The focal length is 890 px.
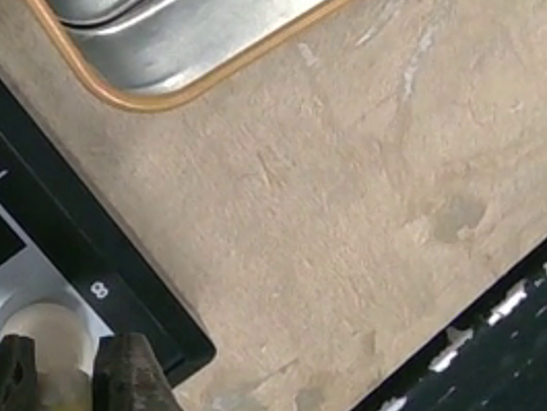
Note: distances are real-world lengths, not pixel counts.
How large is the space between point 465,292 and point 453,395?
0.028 metres

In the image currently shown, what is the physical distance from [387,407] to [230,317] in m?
0.052

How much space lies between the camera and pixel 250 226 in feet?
0.620

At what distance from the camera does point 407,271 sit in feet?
0.691

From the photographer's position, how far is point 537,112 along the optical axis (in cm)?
20.5

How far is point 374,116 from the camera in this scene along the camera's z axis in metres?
0.189

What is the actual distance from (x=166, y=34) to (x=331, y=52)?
4.0 cm

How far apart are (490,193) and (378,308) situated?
0.036 meters

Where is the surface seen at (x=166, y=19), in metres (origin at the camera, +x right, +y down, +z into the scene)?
(-0.019, -0.032, 0.152)

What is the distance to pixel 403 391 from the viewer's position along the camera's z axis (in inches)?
8.80

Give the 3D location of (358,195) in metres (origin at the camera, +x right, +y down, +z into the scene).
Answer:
(0.017, -0.002, 0.196)

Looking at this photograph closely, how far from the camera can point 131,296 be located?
166 mm

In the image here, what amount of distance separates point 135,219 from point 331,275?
0.162ft

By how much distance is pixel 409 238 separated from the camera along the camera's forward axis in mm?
207

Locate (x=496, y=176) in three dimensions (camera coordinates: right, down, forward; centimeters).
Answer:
(4.8, -0.6, 20.9)

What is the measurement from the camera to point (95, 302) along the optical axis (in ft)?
0.537

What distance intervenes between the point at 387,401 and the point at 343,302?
33mm

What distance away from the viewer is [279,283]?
198 mm
